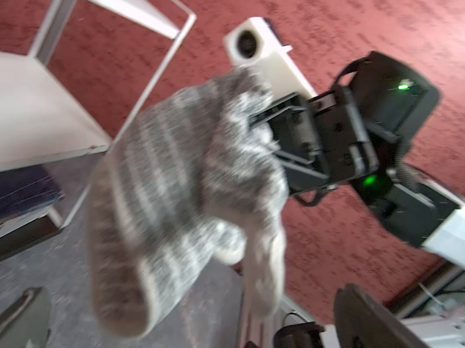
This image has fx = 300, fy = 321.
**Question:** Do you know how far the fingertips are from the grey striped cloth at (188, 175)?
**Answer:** Around 7.2 cm.

